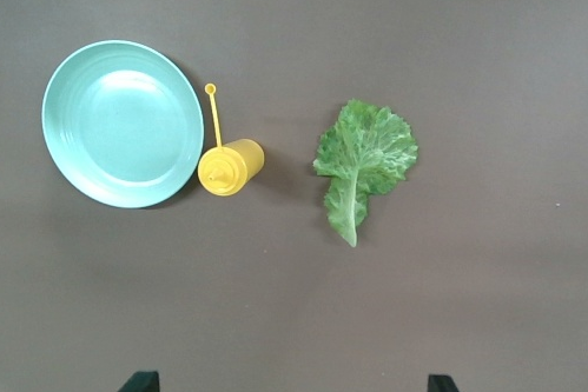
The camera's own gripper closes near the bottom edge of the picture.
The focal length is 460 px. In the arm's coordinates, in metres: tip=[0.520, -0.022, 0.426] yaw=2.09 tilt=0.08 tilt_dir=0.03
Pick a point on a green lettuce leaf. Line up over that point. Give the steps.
Green lettuce leaf: pixel (368, 150)
Going straight down, the gripper lands at: (329, 205)
Error right in the picture ~ 0.048 m
Error up in the picture ~ 0.067 m
Picture right, in the arm's axes = (cos(yaw), sin(yaw)) = (cos(2.09), sin(2.09)) = (-0.496, 0.868)
Picture up, in the arm's axes = (-sin(yaw), cos(yaw)) = (-0.868, -0.496)
Move = error right * picture right + error up * picture up = 0.048 * (-0.496, 0.868) + 0.067 * (-0.868, -0.496) = (-0.082, 0.008) m
New position = tip + move = (0.520, -0.022) + (-0.082, 0.008) = (0.438, -0.014) m
Length of the move = sqrt((-0.082)**2 + 0.008**2) = 0.082 m
Lined up before moving (within 0.02 m)? 0.082 >= 0.02, so no
